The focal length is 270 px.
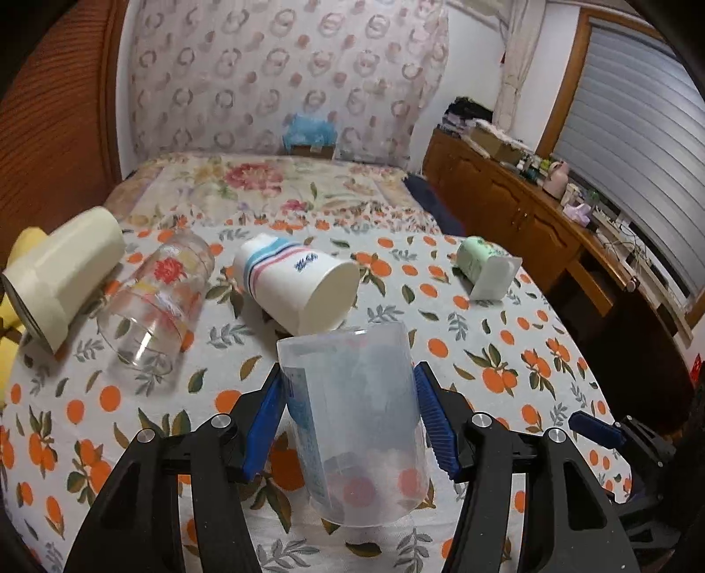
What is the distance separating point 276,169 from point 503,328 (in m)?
1.142

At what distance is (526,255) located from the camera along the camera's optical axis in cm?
122.3

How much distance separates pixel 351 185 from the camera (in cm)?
111.1

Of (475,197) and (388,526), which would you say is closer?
(388,526)

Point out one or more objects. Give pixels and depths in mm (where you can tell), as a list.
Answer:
- white striped paper cup (300, 282): 171 mm
- translucent plastic cup (353, 419): 91 mm
- orange-print tablecloth (507, 379): 226 mm
- clear flowered glass (154, 295)
- cream tumbler (62, 273)
- wooden sideboard (529, 212): 1173 mm

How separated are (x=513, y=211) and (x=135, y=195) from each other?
1787 millimetres

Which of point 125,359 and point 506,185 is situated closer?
point 125,359

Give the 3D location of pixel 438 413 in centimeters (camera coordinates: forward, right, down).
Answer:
(8.3, 3.0, 3.9)

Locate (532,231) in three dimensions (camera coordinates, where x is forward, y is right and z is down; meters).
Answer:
(1.169, 0.954, -0.361)

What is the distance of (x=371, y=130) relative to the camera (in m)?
1.779

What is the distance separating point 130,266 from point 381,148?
208.3 cm

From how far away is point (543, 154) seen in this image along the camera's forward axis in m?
1.331

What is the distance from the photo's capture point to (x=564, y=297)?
39.54 inches

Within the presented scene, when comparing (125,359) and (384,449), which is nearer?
(384,449)

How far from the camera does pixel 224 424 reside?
2.77 inches

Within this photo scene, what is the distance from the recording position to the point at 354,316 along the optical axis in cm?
24.2

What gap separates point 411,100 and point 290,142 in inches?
38.56

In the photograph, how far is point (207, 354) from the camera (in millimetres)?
184
